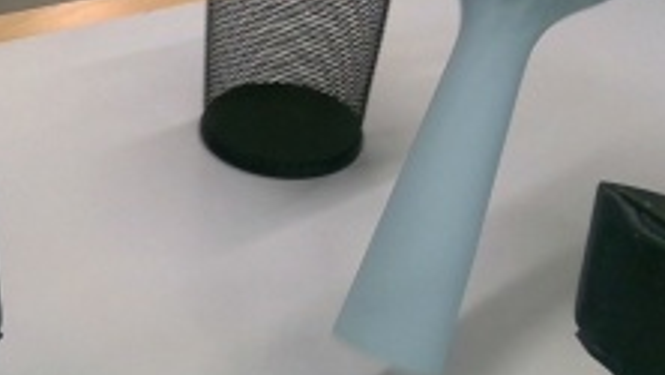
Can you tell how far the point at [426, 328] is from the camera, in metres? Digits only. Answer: 0.179
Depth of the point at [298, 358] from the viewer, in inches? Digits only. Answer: 8.7
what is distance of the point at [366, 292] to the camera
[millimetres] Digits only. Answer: 181
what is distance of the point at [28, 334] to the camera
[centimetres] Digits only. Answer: 20.8
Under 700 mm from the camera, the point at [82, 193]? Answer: yes
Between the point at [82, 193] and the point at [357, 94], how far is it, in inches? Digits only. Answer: 5.2
